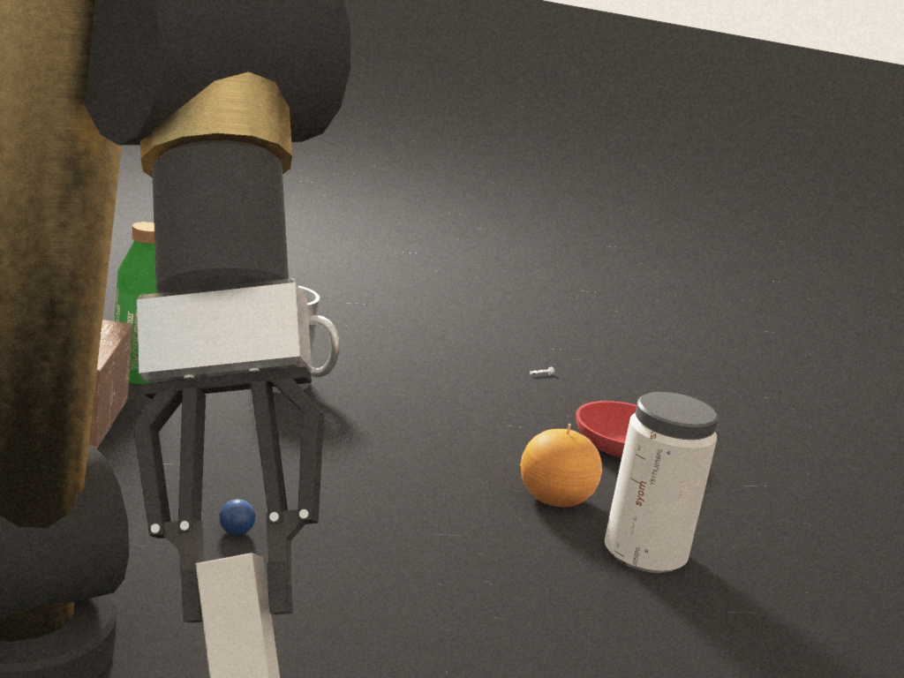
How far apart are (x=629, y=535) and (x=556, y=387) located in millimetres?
402

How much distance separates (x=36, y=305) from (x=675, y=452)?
56.6cm

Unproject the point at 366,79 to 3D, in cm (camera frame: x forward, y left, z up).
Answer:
(324.4, 20.8, 63.1)

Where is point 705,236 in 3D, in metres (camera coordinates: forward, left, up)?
(2.313, -0.441, 0.179)

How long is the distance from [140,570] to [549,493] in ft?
1.266

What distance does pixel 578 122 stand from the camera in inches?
123.39

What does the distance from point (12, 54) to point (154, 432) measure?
0.737 ft

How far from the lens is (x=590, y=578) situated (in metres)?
1.153

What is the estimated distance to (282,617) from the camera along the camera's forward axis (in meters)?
1.028

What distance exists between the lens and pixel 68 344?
32.00 inches

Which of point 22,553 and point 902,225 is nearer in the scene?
point 22,553

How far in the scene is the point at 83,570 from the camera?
2.914ft

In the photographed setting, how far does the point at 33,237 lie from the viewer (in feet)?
2.531

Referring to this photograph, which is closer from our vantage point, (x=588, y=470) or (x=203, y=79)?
(x=203, y=79)

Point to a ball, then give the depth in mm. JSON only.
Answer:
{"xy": [237, 517], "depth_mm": 1116}

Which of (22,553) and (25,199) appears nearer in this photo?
(25,199)

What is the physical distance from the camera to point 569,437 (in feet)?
4.105

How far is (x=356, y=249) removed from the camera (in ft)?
6.373
